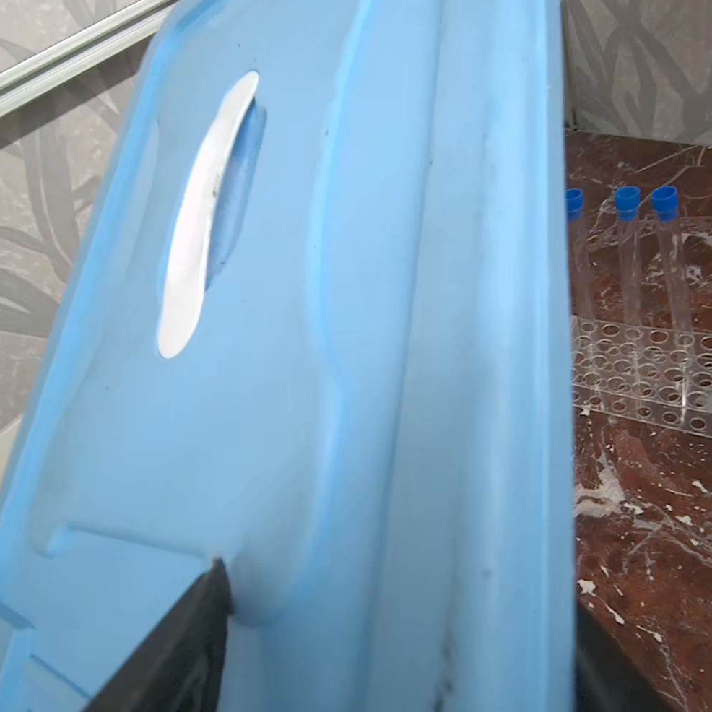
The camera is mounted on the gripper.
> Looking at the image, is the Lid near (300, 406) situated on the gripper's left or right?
Left
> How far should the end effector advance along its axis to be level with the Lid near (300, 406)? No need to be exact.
1 in
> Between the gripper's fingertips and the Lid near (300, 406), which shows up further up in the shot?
The Lid near (300, 406)
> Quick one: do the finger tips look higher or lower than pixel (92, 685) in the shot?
Higher
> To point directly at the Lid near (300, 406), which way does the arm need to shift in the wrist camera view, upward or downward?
Up
